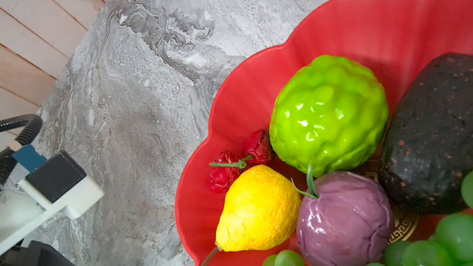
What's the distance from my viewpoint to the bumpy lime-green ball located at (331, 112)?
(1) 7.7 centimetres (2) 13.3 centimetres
2
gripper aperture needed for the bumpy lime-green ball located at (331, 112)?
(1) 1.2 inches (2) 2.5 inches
2
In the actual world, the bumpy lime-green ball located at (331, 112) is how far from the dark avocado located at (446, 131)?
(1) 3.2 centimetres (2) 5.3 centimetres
2
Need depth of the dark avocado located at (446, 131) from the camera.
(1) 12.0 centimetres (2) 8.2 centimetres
1
